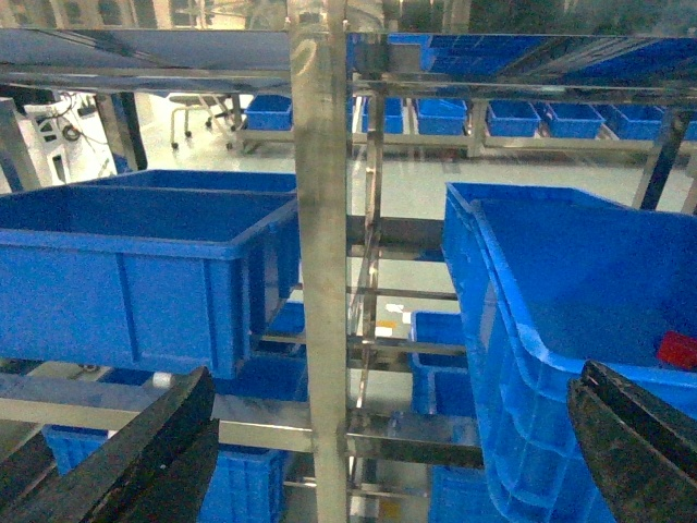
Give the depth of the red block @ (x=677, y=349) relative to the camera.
568 mm
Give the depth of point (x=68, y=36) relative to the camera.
348 mm
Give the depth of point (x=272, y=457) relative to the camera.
728 mm
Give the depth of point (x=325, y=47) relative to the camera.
279 mm
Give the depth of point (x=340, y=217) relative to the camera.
339 mm
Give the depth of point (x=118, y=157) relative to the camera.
1083 mm
